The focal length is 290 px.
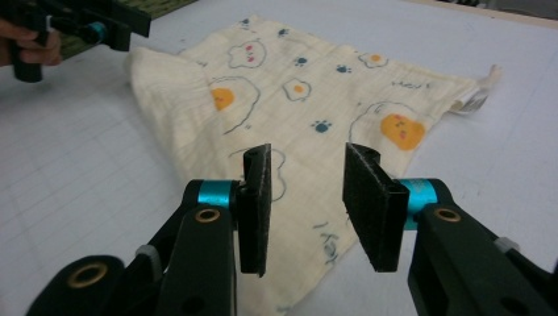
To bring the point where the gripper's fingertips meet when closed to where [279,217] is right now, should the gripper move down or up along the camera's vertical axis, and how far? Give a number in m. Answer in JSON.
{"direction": "down", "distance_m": 0.032}

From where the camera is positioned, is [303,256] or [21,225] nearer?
[303,256]

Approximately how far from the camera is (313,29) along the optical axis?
361mm

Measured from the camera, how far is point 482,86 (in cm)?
24.9

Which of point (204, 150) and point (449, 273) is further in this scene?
point (204, 150)

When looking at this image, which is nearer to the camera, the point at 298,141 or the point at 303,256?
the point at 303,256

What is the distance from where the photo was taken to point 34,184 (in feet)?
0.75

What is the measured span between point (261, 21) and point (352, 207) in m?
0.36

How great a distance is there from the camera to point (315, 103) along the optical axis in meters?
0.26

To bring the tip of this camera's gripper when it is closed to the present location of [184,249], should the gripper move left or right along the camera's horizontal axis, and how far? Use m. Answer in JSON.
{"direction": "left", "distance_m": 0.028}

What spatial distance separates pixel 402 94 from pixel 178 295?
0.26 metres

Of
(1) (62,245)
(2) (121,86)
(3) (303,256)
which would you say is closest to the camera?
(3) (303,256)

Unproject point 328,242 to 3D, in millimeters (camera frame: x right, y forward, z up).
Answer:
(29, 169, -51)

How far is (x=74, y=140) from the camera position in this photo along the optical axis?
262mm

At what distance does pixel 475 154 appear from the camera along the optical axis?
0.659ft

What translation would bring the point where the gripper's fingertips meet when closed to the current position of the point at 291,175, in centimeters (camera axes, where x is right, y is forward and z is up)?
(0.0, 9.4, -0.7)

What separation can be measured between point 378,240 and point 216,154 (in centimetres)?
16.1

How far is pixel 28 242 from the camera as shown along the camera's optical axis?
192mm

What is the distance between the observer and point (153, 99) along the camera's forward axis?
26.1 centimetres

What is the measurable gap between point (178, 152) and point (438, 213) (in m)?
0.20

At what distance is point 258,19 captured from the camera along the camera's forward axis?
400 millimetres

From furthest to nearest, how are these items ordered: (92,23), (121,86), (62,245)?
(121,86) → (92,23) → (62,245)

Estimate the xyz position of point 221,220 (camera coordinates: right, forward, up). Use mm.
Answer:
(-13, 67, -15)

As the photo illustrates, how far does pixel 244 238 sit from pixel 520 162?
209 millimetres

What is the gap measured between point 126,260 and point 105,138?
131 millimetres

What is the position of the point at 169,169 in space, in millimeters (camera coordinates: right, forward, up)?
(-86, 224, -9)

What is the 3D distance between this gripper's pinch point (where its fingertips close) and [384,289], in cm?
8.6
